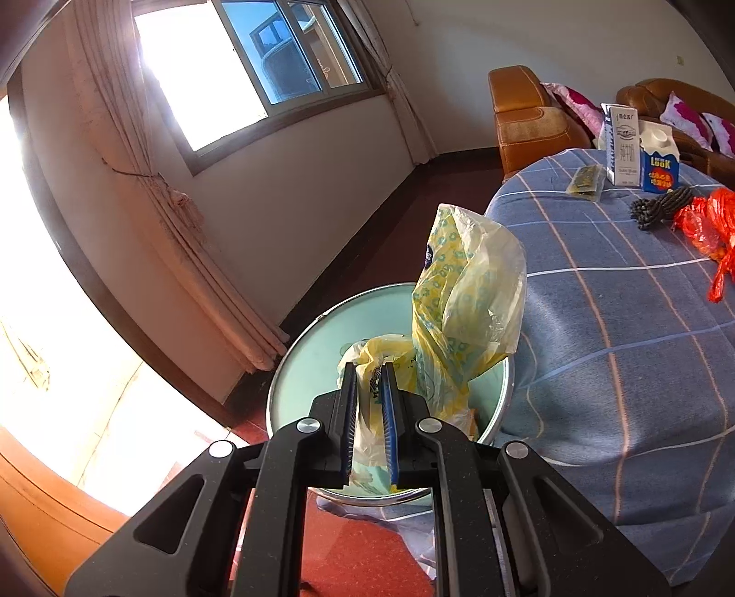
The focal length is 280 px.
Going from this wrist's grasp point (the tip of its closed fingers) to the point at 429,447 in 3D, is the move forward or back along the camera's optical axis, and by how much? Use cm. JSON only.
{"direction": "back", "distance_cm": 5.9}

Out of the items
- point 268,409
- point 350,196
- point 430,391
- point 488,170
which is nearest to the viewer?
point 430,391

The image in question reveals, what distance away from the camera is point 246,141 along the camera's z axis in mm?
996

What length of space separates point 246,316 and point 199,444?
0.722 m

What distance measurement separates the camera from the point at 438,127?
84.91 inches

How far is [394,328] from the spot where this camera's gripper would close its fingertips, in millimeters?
207

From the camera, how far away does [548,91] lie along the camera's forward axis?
2.884ft

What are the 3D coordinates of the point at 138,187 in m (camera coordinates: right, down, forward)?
(-0.684, -0.343, 0.586)

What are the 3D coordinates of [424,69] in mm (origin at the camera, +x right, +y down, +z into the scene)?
(489, -2007, 1796)

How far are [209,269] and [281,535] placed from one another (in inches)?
36.03

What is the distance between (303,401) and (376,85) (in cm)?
245.1

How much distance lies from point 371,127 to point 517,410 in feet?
6.735

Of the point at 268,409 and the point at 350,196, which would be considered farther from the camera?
the point at 350,196

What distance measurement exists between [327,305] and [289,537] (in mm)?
1368

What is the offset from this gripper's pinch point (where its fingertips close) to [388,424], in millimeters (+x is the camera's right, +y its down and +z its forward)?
(6, 3, -50)

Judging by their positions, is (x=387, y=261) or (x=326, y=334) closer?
(x=326, y=334)

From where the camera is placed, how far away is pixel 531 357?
21.6 cm

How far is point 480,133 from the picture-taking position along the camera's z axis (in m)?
2.072

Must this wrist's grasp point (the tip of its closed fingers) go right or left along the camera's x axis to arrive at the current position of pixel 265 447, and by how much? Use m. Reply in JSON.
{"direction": "left", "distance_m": 0.029}

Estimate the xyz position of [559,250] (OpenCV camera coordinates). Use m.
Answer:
(0.188, -0.051, 0.229)

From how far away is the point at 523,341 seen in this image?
0.234 meters

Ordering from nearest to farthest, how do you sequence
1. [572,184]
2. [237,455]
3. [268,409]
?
[237,455] → [268,409] → [572,184]

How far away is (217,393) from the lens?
0.950 metres

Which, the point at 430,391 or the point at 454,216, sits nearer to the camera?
the point at 430,391

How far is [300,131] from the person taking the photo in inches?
48.84

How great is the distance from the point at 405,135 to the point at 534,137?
1554 mm

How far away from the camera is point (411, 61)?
69.55 inches
